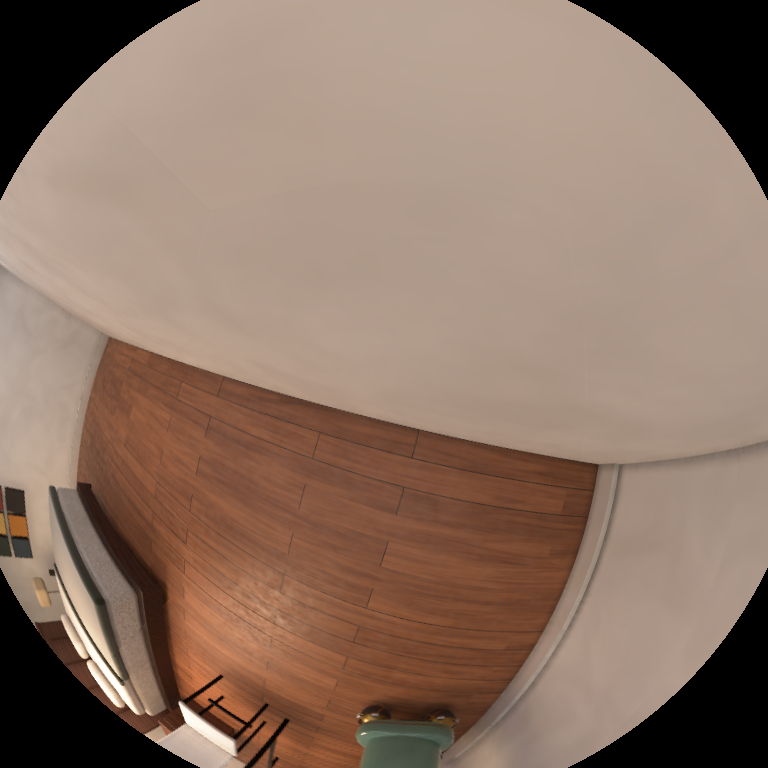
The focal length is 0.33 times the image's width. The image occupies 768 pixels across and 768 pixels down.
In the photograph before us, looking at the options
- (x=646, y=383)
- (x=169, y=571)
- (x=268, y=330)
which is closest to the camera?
(x=646, y=383)

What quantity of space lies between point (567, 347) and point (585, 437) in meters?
0.434

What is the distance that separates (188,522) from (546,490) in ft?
6.083

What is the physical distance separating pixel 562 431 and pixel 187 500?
5.738ft

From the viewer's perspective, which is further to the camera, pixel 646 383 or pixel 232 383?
pixel 232 383

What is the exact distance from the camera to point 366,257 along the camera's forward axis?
163mm

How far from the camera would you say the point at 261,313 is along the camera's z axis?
302 millimetres

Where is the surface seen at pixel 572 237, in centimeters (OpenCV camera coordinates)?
(9.8, -7.6, 9.2)

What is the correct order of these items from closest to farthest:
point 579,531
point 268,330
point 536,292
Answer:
point 536,292, point 268,330, point 579,531

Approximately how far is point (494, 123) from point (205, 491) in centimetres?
159.4

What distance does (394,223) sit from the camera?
0.128 meters

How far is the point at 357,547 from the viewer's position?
0.901m

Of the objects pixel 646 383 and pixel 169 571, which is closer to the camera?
pixel 646 383

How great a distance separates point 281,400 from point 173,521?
1135 mm

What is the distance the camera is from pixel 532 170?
2.74 inches

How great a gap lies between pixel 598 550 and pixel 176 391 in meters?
2.420

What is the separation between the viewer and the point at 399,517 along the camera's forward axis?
917 mm

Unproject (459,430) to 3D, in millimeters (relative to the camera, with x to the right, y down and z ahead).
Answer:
(241, 148, 785)

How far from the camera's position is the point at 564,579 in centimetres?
68.9

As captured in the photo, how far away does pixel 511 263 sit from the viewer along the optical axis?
0.423 ft

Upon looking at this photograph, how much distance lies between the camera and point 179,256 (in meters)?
0.192

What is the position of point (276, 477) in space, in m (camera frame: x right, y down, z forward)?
(-0.488, 0.425, 1.043)

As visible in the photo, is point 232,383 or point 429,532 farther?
point 232,383
